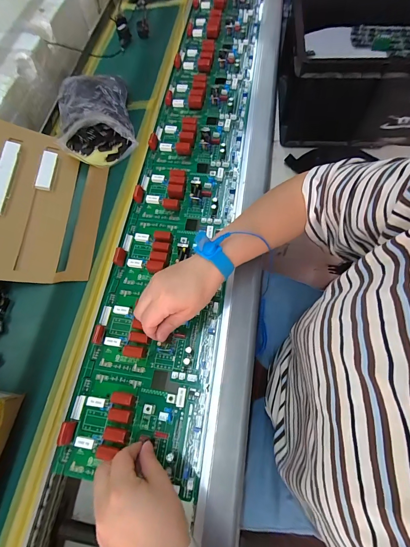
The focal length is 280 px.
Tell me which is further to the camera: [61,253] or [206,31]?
[206,31]

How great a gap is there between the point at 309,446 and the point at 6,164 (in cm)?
58.8

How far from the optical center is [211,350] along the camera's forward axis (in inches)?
14.89

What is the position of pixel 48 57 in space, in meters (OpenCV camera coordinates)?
(-0.334, -0.458, 0.589)

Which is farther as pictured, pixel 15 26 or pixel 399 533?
pixel 15 26

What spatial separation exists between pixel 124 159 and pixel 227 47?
385mm

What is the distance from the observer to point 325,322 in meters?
0.280

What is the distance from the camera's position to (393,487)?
183 millimetres

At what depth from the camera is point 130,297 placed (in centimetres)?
41.1

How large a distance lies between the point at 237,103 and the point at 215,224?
27.6 cm

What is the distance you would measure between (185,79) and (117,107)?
189mm

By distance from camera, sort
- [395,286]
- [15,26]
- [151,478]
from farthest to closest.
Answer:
[15,26]
[151,478]
[395,286]

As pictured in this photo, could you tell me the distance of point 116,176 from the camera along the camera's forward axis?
48.2 centimetres

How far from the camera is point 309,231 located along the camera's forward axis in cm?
38.7

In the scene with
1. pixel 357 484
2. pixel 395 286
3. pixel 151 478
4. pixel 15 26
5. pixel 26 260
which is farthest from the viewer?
pixel 15 26

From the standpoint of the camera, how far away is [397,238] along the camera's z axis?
0.788 feet

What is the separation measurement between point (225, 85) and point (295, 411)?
607 mm

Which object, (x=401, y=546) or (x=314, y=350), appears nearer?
(x=401, y=546)

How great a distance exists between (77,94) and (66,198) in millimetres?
189

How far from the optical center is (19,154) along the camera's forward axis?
47.9 cm

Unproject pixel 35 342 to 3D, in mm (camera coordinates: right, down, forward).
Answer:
(-249, 101, 405)

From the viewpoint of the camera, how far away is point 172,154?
51.4cm

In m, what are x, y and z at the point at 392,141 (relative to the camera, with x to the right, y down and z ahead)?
(0.509, -0.359, 0.753)
